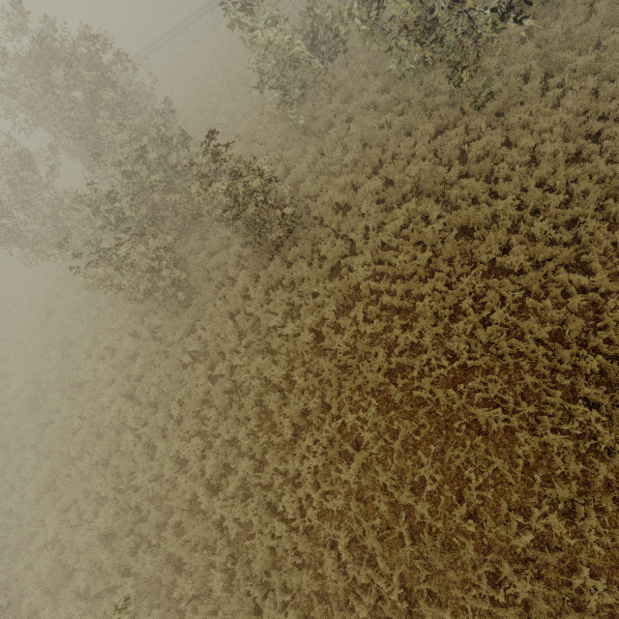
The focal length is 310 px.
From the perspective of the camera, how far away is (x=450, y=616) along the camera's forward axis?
19.0 ft

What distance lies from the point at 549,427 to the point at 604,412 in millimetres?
1035

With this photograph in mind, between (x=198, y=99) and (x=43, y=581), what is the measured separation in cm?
2295

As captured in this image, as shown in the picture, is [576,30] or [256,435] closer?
[256,435]

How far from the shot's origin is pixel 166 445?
31.4ft

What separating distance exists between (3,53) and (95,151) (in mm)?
3362

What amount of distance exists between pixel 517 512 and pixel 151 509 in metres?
9.28

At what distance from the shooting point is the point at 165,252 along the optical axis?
10688mm

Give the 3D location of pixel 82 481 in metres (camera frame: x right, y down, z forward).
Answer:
(-7.41, 5.61, 10.12)

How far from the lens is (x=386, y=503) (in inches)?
277

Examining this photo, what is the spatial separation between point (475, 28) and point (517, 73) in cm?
403

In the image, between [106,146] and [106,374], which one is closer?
[106,374]

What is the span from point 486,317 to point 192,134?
57.0 feet

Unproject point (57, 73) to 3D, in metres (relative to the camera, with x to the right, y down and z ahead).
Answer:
(-8.57, -8.01, 10.53)

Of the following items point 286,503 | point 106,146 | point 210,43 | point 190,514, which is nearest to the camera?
point 286,503

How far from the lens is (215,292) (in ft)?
37.2

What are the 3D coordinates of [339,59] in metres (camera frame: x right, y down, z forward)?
(1.43, -11.69, 14.48)

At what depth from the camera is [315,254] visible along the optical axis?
422 inches

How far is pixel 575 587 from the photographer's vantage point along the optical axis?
5.25 m

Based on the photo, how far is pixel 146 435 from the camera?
34.1ft

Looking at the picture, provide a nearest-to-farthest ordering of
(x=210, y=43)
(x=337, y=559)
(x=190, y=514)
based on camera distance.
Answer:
(x=337, y=559) → (x=190, y=514) → (x=210, y=43)

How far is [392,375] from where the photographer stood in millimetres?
8141

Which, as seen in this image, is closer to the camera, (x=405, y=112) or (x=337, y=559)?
(x=337, y=559)
